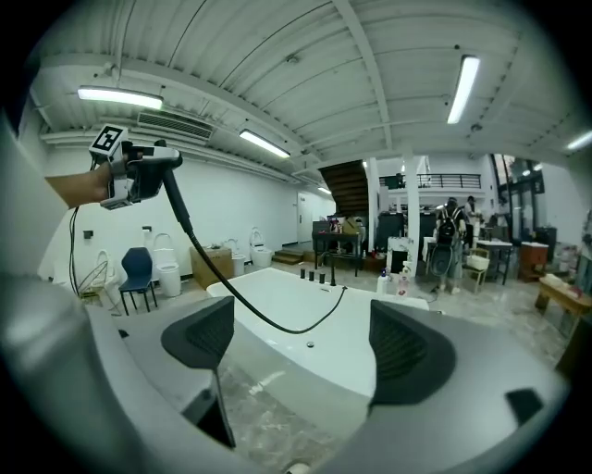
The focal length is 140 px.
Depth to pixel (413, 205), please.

Approx. 2.23 meters

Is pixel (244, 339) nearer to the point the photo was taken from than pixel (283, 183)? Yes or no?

Yes

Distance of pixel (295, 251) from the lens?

Approx. 4.25 meters

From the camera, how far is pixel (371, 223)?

Approx. 3.01 meters

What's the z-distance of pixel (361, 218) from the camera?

Approx. 3.79 meters

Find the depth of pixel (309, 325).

Approx. 1.06 meters

